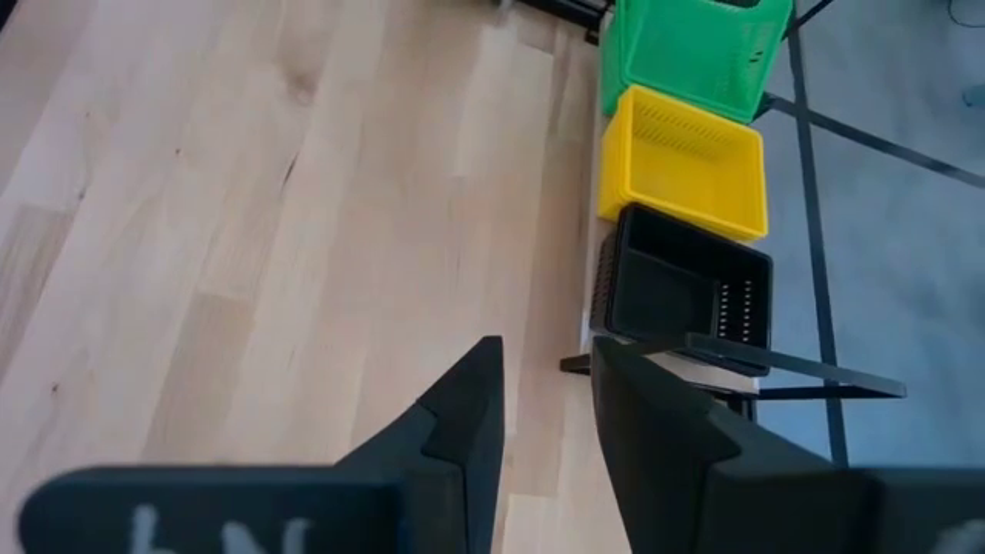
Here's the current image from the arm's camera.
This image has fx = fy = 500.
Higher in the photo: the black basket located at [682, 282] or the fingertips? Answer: the black basket located at [682, 282]
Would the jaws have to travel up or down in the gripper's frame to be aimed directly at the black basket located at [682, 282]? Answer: down
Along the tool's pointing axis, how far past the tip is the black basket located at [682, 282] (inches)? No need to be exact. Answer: 14
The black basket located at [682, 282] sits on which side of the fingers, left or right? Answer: right
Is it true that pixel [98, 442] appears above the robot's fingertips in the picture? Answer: no
